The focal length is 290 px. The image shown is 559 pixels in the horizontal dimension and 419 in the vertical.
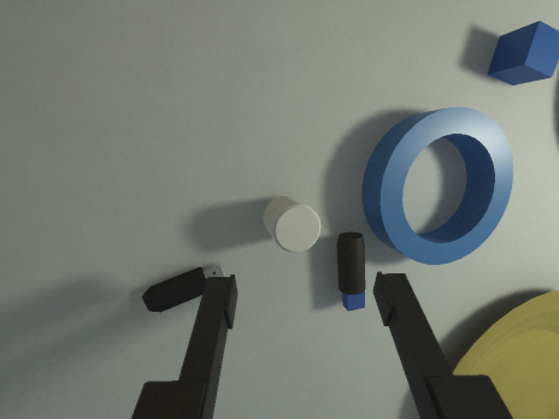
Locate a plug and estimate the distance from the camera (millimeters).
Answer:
(351, 270), 197 millimeters

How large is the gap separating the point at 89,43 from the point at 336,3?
0.142m

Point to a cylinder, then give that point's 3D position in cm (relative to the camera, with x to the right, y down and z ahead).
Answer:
[292,224], at (0.7, 0.9, 16.3)

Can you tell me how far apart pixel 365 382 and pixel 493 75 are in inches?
10.41

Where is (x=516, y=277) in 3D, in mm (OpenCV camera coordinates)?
(221, 64, 261)

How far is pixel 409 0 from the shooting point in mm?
188

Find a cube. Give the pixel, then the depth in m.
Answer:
[527, 54], 0.186 m

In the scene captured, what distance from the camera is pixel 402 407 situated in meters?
0.261

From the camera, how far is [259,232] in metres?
0.195

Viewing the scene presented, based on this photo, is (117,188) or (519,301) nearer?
(117,188)

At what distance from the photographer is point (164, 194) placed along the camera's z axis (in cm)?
17.7

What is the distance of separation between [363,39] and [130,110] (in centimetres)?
14.9

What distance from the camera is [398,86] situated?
0.648 ft

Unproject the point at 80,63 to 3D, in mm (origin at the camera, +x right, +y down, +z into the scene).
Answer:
(-104, -76, 154)

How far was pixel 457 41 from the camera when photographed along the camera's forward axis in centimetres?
20.1

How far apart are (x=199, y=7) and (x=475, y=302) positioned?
311mm

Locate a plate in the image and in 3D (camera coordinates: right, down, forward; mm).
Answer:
(552, 369), at (292, 171, 296)

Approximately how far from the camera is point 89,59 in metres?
0.155

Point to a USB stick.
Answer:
(180,288)

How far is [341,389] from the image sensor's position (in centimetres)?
24.0
